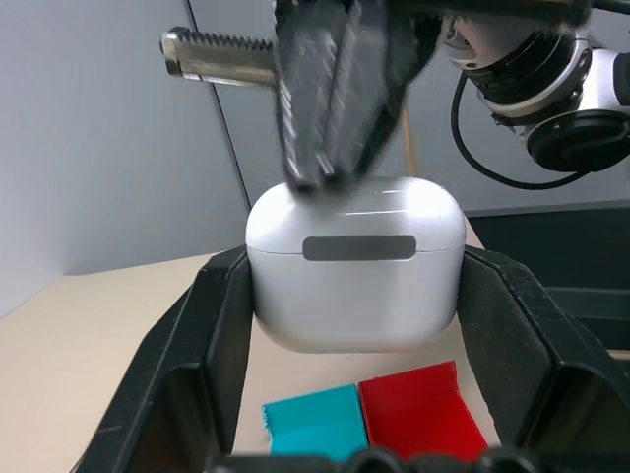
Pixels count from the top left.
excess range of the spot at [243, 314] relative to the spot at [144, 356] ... 0.023 metres
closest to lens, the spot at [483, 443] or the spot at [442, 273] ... the spot at [442, 273]
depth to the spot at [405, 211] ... 0.083 metres
